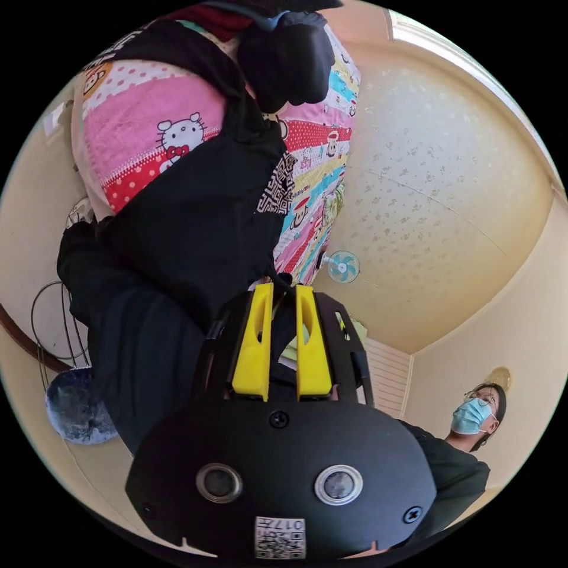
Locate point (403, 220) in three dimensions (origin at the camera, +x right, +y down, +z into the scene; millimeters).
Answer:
(1065, -626, 1235)

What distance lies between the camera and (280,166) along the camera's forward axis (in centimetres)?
38.1

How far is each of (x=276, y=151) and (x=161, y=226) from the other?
0.327 metres

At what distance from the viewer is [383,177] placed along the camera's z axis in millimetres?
1070

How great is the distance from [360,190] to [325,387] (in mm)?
1632

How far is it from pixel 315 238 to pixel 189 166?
111.7 centimetres

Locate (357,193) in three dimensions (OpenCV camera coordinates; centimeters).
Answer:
(62.9, -86.3, 128.9)

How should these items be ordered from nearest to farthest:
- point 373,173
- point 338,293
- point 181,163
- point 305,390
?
point 305,390, point 181,163, point 373,173, point 338,293

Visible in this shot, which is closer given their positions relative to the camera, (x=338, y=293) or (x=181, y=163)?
(x=181, y=163)

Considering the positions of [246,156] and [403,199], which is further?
[403,199]

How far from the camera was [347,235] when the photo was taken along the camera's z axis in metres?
1.645

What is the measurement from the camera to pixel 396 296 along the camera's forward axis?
182.1 centimetres

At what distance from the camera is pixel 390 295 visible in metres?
1.862

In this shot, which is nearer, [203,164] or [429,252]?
[203,164]

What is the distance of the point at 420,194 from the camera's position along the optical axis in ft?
3.269

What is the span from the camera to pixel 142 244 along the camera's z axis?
180 millimetres

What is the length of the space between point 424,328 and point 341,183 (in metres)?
2.204

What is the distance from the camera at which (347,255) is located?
1.603 metres

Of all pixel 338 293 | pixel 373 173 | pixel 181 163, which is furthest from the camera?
pixel 338 293

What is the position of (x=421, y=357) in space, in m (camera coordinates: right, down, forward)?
(2.237, 1.134, 2.114)

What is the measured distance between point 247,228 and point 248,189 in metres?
0.095

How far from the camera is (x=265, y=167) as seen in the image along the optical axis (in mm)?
331

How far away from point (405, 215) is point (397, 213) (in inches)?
3.18
